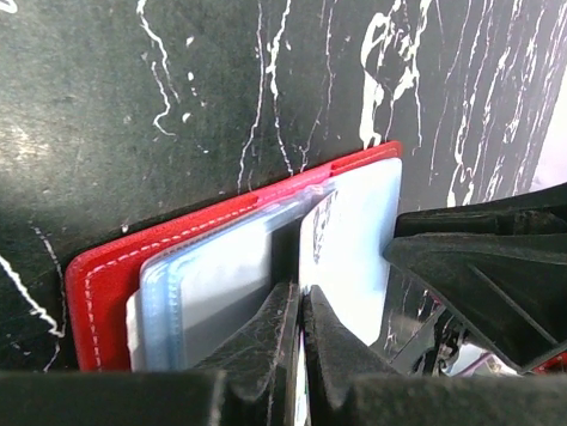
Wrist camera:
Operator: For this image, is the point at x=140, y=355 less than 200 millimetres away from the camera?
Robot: yes
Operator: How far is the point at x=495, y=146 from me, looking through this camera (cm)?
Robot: 38.8 centimetres
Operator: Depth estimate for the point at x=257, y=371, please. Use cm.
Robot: 8.0 centimetres
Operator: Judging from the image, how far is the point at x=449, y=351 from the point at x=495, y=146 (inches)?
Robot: 7.6 inches
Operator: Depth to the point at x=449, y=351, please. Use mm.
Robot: 432 millimetres
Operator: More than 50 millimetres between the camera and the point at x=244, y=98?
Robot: yes
